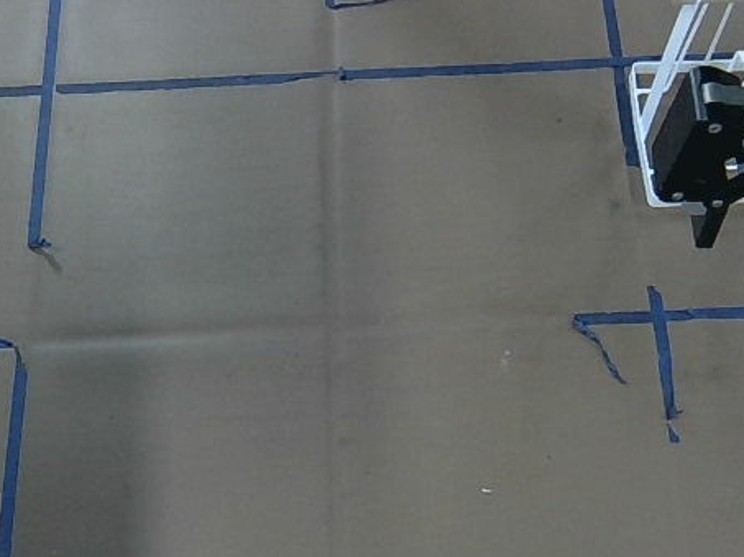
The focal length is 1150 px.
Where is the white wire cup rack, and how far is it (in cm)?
(731, 27), 97.5 cm
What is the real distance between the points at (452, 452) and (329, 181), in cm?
25.2
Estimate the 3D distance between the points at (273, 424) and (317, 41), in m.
0.355
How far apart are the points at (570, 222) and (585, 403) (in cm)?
15.4
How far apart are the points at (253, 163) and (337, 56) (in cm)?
12.8
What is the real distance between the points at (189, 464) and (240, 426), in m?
0.047
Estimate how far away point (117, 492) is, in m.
0.842
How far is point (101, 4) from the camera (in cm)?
103.3
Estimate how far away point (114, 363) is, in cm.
88.3
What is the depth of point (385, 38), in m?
0.996
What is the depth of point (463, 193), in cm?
93.0
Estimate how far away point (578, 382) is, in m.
0.860
